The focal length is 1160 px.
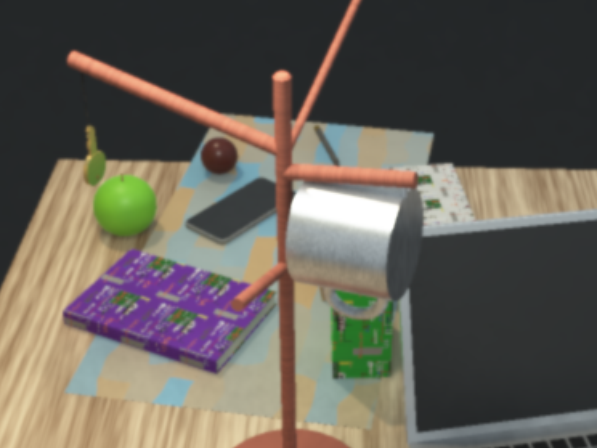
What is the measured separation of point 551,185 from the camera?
1.550 metres

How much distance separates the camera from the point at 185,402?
47.48 inches

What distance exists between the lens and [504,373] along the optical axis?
3.720 ft

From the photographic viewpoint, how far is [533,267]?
44.00 inches

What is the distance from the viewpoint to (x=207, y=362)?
1.237 meters

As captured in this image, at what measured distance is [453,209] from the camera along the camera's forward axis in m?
1.434

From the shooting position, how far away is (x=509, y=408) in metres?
1.141

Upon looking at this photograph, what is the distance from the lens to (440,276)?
3.630ft

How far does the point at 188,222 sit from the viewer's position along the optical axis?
4.820ft
